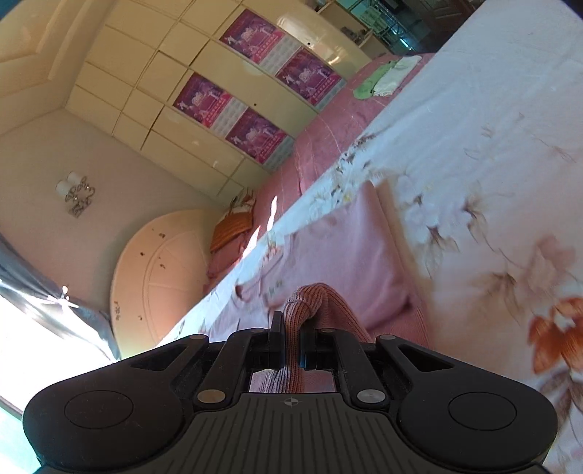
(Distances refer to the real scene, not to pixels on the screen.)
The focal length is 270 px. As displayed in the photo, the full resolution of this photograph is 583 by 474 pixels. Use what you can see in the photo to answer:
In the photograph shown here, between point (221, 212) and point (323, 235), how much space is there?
2.308m

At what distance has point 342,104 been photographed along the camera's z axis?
1504mm

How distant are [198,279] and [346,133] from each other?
133.4 centimetres

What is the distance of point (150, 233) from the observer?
176.7 cm

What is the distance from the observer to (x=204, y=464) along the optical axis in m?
0.037

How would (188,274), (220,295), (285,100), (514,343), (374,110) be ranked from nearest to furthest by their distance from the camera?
(514,343) < (220,295) < (374,110) < (188,274) < (285,100)

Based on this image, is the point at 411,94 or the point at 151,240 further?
the point at 151,240

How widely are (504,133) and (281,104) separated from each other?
2.331 metres

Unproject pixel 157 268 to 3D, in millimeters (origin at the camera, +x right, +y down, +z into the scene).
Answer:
(-870, 100, 1633)

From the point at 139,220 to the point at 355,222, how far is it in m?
1.954

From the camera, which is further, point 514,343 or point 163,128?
point 163,128

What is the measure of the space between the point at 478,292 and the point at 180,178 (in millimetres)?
2775

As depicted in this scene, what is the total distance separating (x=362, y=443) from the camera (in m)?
0.043

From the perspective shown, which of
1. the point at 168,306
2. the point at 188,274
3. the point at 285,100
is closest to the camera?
the point at 168,306

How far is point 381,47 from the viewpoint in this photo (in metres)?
2.044

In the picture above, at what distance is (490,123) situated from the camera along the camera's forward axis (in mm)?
225

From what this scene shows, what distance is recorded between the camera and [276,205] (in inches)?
66.16

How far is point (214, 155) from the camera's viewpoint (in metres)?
2.424

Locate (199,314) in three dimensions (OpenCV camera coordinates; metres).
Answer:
(-0.267, 0.177, 0.747)

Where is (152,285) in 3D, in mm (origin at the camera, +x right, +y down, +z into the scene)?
(-858, 200, 1522)

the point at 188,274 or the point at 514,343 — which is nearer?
the point at 514,343

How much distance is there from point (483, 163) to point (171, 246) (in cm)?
193.3

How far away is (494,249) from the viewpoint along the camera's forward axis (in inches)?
7.14
